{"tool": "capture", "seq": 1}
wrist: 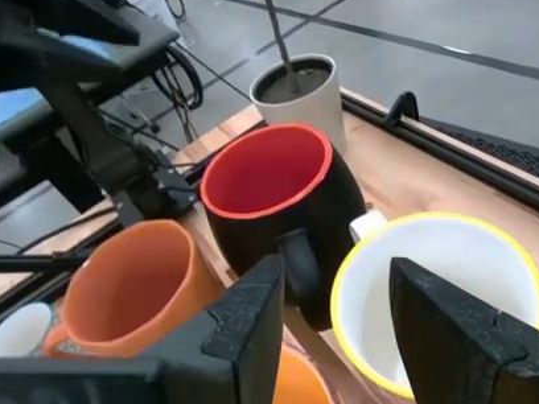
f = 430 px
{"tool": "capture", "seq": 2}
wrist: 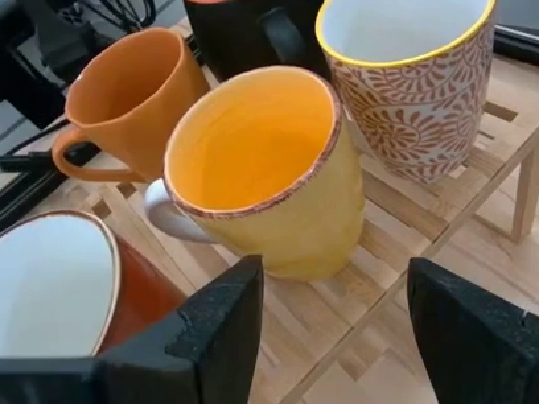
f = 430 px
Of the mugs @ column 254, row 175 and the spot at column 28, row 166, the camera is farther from the spot at column 28, row 166.
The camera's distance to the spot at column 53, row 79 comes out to 98.2 centimetres.
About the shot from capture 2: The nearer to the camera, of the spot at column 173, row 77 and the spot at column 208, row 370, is the spot at column 208, row 370.
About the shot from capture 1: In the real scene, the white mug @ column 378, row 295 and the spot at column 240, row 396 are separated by 14.9 centimetres, point to point.
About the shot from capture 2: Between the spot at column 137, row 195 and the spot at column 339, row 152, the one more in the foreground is the spot at column 339, row 152.
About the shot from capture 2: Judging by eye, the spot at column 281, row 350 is 25.1 centimetres from the camera.
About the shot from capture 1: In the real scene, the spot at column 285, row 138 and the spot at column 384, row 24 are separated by 291.8 centimetres, point to point.
